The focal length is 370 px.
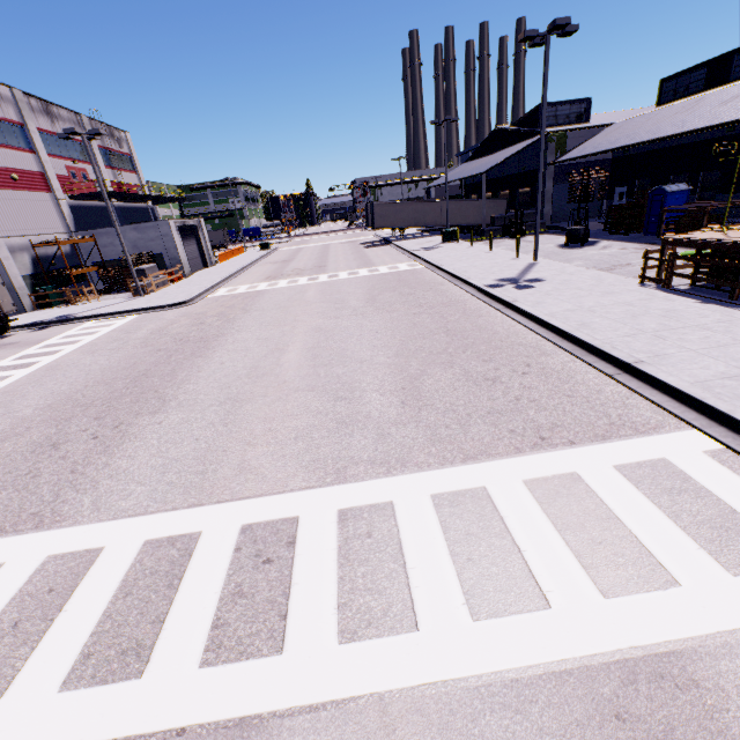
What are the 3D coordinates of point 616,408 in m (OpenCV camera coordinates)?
(4.65, 0.73, 6.97)

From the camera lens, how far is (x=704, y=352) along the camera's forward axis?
805cm

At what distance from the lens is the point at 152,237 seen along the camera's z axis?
1251 inches

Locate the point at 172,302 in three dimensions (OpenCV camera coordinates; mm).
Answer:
(-11872, -4073, 22281)

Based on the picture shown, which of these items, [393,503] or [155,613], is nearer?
[155,613]

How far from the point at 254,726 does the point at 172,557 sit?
2516 mm

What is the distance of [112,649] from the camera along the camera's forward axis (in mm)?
3994

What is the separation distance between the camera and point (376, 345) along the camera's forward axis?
1179 centimetres

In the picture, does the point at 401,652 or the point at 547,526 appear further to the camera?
the point at 547,526

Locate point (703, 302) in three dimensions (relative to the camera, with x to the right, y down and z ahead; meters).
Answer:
(9.88, -2.00, 10.96)

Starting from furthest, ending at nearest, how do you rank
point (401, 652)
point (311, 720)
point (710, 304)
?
point (710, 304)
point (401, 652)
point (311, 720)

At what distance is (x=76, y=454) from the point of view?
7816 mm

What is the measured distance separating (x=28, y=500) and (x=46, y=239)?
2896 centimetres

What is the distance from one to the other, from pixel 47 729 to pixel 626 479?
7133 millimetres

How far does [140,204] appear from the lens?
4300 centimetres

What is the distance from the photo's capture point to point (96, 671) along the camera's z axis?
3.81 m

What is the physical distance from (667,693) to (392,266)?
25494 mm

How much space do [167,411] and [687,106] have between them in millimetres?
35134

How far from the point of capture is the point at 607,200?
115 feet

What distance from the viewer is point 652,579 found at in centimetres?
397

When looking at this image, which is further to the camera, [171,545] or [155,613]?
[171,545]

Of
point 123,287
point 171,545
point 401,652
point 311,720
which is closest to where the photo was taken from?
point 311,720

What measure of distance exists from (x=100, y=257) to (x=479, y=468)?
37.9 m
